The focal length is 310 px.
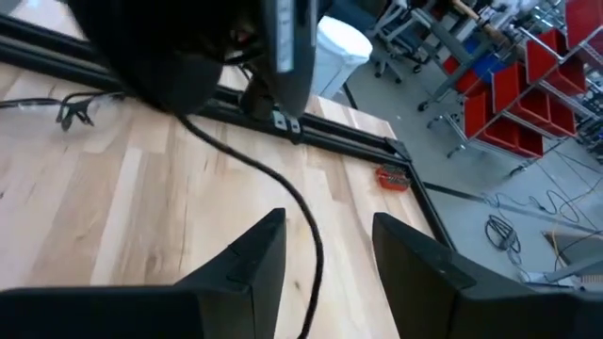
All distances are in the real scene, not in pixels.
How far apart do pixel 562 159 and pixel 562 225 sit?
7.513 feet

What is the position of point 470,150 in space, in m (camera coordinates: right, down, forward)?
(1.845, -0.233, 3.344)

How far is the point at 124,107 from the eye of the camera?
419 mm

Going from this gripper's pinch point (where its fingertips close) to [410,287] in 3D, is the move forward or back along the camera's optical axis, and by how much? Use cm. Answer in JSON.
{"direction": "back", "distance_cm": 3.2}

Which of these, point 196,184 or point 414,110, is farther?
point 414,110

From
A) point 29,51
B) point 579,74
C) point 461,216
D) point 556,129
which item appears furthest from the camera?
point 556,129

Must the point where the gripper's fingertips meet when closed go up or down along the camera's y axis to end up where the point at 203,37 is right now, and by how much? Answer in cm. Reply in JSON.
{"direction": "up", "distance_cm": 4.8}

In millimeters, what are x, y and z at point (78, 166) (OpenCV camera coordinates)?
(-249, -6, 336)

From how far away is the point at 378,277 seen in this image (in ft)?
1.48

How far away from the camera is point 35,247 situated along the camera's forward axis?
272 millimetres

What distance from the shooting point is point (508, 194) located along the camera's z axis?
3071 millimetres

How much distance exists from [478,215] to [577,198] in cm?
278.5

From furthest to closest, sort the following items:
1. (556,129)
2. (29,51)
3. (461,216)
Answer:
1. (556,129)
2. (461,216)
3. (29,51)

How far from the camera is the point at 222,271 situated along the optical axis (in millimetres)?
63

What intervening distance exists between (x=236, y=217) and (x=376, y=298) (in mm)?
223

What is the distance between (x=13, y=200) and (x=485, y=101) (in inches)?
127.89

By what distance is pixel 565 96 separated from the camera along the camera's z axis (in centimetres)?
262.8

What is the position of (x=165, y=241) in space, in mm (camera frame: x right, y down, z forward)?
(-150, 77, 332)

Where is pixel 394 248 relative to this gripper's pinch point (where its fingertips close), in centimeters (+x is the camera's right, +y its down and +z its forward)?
(1.5, 0.3, -2.4)

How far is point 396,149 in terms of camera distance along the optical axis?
69.3cm

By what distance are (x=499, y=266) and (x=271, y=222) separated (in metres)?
2.56

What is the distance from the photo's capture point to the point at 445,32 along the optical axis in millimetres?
3303

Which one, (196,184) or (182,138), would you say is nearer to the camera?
(196,184)

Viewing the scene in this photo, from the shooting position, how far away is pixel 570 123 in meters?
2.96

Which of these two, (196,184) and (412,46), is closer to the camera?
(196,184)

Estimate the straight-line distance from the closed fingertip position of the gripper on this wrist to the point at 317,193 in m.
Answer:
0.39

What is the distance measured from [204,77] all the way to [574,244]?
4117mm
